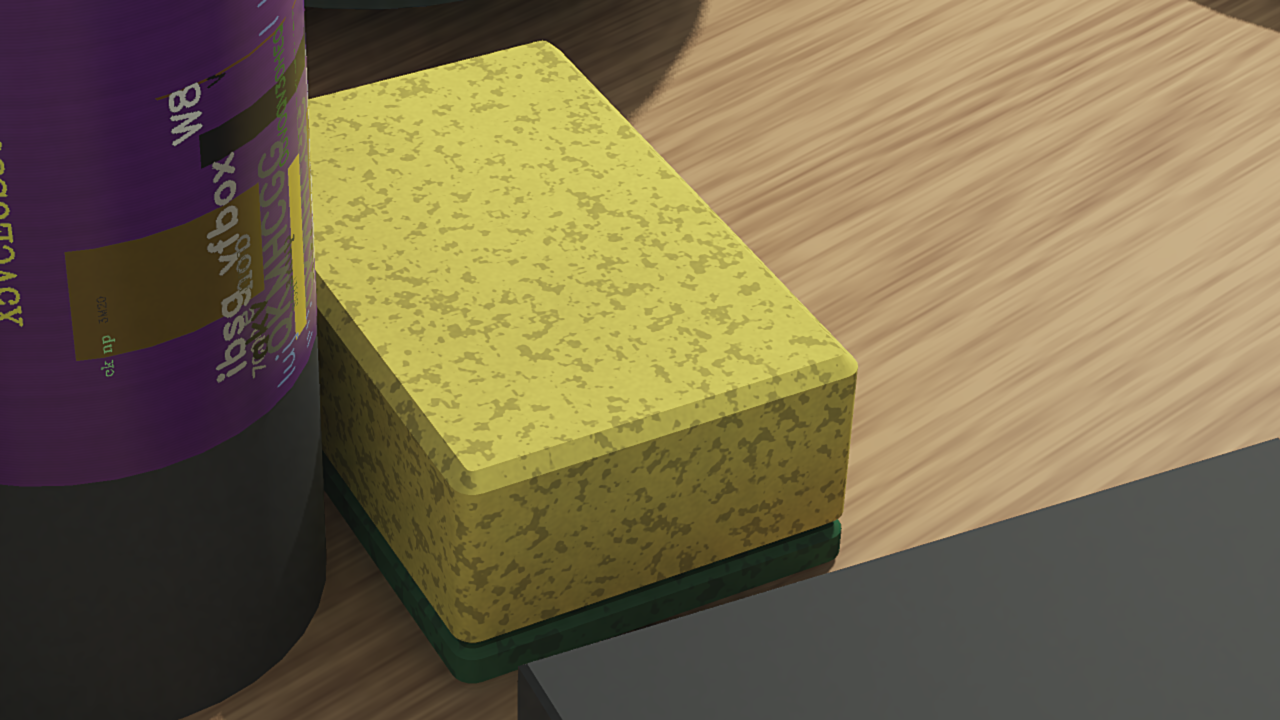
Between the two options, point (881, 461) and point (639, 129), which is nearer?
point (881, 461)

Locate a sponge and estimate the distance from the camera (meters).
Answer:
(555,367), 0.363 meters

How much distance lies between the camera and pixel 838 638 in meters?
0.338

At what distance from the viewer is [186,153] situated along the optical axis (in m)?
0.313

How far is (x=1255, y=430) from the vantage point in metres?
0.412

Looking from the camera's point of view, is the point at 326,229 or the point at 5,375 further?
the point at 326,229

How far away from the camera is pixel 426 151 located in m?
0.400

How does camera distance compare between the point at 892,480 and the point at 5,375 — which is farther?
the point at 892,480

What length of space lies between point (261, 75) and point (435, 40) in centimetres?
17.0

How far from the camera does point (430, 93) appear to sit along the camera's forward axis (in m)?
0.411

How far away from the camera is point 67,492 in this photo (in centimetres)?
33.3

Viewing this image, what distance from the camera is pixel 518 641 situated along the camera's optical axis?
1.197 ft

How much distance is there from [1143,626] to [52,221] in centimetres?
13.3

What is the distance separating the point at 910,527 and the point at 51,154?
13.8 cm

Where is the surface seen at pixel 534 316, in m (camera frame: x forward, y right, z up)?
(0.371, -0.013, 0.005)

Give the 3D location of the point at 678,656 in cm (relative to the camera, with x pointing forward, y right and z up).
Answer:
(33.5, 0.4, -3.4)

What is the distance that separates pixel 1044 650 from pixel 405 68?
0.184 meters

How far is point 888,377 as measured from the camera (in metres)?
0.418
